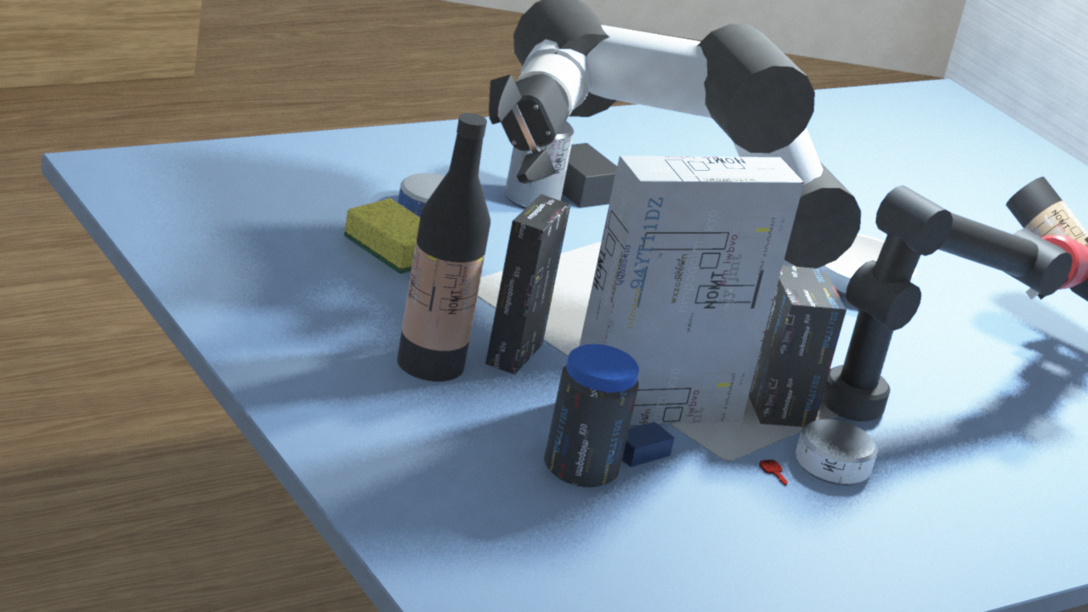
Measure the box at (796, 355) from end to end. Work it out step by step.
Physical size ≈ 18.0 cm
Edges: (779, 424), (819, 268)
Size in pixels = sqrt((819 - 779)^2 + (424 - 268)^2) = 161 px
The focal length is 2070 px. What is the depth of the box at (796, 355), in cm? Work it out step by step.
Distance from the camera = focal length * physical size / size in pixels = 2070 * 18.0 / 161 = 231.4 cm
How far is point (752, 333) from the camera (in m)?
2.26
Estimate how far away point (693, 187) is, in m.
2.14
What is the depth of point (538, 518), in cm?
208.6
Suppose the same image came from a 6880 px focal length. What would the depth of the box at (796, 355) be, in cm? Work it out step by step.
Distance from the camera = focal length * physical size / size in pixels = 6880 * 18.0 / 161 = 769.2 cm
